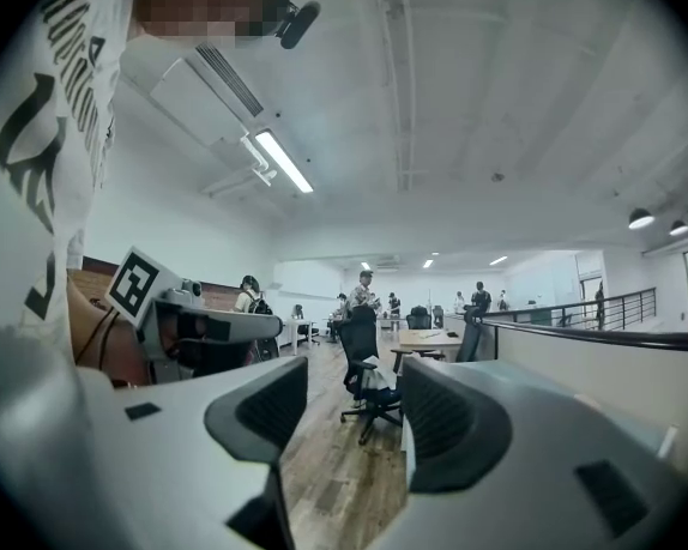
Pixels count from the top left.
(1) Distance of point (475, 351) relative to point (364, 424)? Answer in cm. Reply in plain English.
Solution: Straight line: 124 cm.
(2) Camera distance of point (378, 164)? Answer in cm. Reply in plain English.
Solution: 265 cm.
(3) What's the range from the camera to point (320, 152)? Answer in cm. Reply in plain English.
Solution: Roughly 242 cm.
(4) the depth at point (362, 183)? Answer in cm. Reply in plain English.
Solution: About 316 cm.
